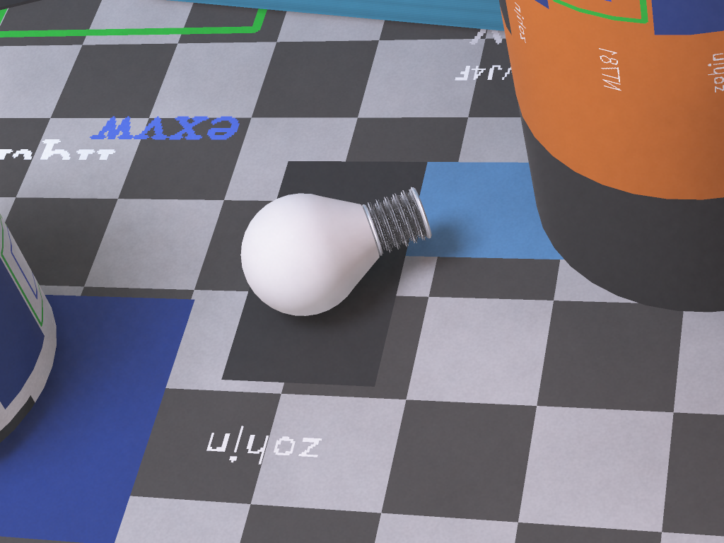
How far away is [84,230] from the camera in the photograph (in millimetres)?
450

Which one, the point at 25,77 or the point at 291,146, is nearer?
the point at 291,146

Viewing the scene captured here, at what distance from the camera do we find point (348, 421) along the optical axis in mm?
391

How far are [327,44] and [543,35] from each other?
0.470 ft

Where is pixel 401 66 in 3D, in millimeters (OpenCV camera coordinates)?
(11, -59, 468)

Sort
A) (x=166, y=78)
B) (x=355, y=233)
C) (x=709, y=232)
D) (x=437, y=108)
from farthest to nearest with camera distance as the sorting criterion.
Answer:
(x=166, y=78), (x=437, y=108), (x=355, y=233), (x=709, y=232)

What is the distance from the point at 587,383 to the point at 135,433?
0.110 meters

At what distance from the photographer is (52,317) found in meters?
0.421

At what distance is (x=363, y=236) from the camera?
0.400 m

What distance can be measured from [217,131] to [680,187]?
0.155 metres

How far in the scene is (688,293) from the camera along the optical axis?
386mm

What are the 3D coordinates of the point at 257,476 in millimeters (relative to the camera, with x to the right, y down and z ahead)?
(-24, 48, 386)

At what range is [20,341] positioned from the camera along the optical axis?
39.7 centimetres

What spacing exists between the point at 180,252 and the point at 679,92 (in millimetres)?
155

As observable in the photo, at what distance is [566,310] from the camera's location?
1.309 feet

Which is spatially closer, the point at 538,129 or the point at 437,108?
the point at 538,129

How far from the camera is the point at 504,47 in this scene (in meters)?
0.464
